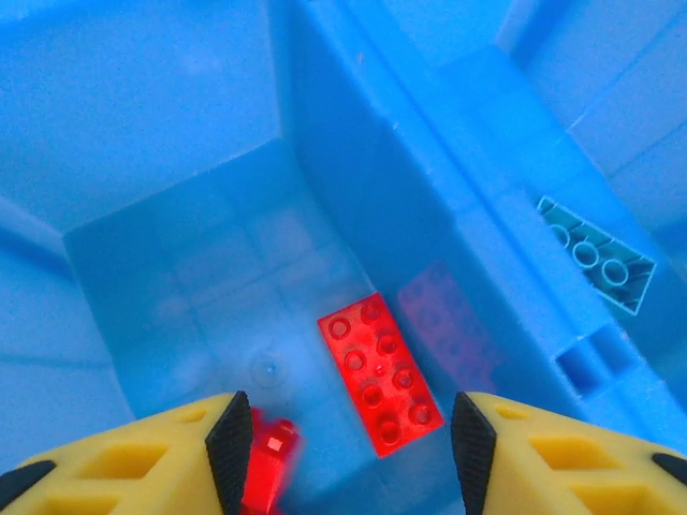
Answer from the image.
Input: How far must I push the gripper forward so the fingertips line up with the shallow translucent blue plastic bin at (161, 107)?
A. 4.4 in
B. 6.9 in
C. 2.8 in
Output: A
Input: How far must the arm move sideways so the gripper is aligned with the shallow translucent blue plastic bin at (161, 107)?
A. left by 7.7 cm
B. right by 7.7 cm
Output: A
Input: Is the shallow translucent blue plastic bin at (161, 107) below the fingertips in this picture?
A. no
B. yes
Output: A
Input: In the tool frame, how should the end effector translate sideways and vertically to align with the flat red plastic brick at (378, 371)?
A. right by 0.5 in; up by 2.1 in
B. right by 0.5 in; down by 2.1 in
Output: B
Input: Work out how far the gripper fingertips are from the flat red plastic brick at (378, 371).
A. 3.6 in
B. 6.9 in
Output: A
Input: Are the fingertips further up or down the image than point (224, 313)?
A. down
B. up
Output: A
